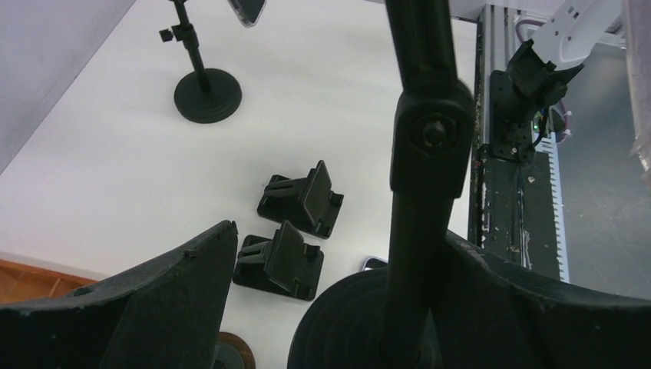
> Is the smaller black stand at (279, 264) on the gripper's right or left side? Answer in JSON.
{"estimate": "left"}
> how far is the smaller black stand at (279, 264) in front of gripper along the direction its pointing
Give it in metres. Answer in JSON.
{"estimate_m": 0.083}
